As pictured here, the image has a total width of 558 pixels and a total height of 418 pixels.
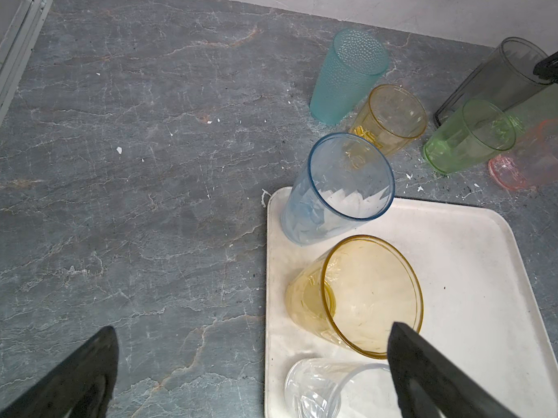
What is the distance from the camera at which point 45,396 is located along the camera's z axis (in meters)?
0.063

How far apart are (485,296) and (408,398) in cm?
41.1

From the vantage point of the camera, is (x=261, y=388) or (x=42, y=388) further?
(x=261, y=388)

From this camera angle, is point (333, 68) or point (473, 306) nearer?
point (333, 68)

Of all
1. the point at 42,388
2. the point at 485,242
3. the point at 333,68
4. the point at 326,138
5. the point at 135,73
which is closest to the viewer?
the point at 42,388

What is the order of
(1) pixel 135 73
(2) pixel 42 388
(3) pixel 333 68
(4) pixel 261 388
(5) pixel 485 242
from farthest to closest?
(5) pixel 485 242 → (1) pixel 135 73 → (3) pixel 333 68 → (4) pixel 261 388 → (2) pixel 42 388

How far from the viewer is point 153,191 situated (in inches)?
13.38

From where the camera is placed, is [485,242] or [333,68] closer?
[333,68]

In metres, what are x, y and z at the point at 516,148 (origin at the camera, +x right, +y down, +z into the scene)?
(0.369, -0.091, 0.457)

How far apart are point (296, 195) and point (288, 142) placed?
0.528 feet

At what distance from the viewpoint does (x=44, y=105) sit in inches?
13.21

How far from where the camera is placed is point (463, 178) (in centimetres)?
48.6

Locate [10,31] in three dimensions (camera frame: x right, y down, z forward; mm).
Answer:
(-459, -284, 402)

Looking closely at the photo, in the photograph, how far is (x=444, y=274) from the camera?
41.0cm

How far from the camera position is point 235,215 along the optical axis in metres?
0.359

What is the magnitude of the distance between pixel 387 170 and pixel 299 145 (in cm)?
18.1

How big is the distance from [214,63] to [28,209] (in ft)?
1.069

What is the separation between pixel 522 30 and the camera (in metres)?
0.640

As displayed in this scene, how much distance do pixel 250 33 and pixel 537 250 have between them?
0.580 m

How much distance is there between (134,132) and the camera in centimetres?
35.8

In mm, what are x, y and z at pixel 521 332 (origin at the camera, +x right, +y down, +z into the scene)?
(322, 153, 411)

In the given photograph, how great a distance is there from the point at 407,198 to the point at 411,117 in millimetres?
116

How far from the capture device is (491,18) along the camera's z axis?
0.605 meters
